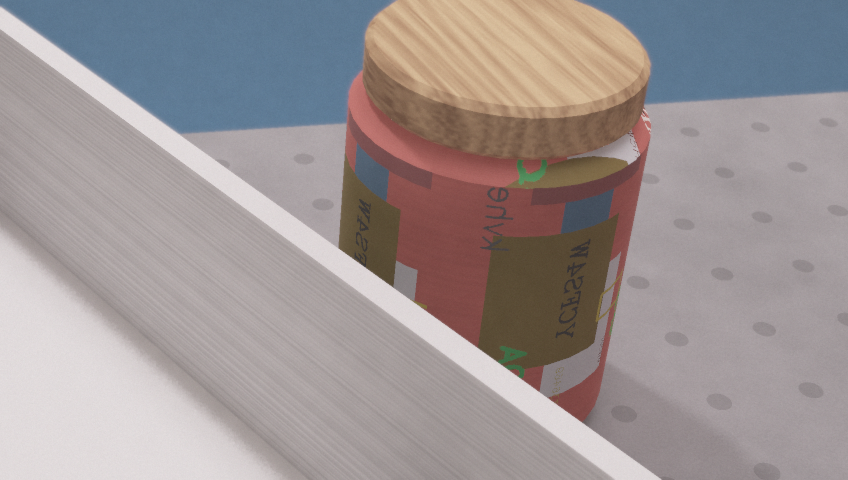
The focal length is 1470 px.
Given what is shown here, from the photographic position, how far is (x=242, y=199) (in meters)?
0.385

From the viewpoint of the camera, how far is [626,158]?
14.94 inches

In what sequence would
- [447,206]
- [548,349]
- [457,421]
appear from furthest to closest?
1. [548,349]
2. [447,206]
3. [457,421]

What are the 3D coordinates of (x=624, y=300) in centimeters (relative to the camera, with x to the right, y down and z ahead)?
(6.7, 2.0, 49.3)

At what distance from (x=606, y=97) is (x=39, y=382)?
185 mm

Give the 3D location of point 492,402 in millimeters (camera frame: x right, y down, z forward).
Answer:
(15, 36, 330)

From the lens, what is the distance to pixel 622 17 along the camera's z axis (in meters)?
2.421

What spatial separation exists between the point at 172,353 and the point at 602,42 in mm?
157

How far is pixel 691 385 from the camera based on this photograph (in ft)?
1.502

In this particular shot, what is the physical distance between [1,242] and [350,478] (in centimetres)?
16.6

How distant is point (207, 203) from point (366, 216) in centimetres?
4.3

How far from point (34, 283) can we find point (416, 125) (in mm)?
162

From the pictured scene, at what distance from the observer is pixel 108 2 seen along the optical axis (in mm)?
2297

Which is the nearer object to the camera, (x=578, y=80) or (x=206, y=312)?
(x=578, y=80)

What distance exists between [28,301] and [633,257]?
20.5cm

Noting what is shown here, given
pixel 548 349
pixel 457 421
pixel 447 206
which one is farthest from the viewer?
pixel 548 349

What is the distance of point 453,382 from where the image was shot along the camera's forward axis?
339mm

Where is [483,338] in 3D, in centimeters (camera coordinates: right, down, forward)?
(1.6, 2.6, 39.1)

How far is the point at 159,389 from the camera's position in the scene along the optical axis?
0.429m

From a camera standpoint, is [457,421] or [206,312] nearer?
[457,421]

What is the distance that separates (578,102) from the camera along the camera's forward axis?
36.2 centimetres

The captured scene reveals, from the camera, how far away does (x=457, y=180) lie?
366 millimetres
